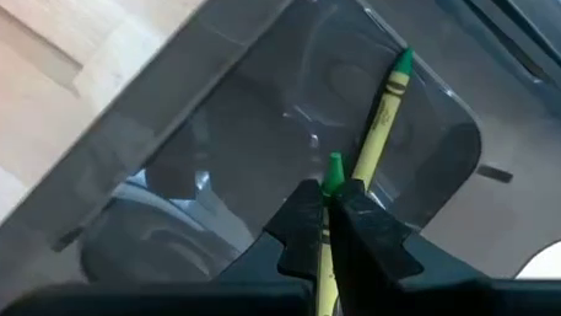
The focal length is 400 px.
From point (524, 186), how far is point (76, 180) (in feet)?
0.708

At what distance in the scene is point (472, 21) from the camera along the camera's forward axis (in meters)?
0.176

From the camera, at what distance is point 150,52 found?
177mm

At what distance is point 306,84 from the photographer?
18.4cm

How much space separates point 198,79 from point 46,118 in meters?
0.068

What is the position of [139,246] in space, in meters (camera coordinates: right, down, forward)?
(-0.064, 0.040, 0.188)

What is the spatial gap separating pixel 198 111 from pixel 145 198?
1.83 inches

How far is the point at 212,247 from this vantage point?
0.625 ft

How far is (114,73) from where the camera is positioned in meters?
0.177

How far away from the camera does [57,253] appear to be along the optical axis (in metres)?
0.186

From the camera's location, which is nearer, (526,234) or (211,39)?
(211,39)

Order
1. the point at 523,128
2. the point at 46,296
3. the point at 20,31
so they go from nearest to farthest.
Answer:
the point at 46,296 < the point at 20,31 < the point at 523,128

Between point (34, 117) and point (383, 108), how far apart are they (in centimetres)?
15.6

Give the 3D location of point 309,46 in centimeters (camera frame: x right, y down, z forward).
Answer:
(1.4, -5.2, 18.2)

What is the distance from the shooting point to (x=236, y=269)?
2.50 inches

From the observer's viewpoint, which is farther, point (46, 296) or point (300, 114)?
point (300, 114)

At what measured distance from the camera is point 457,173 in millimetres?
196
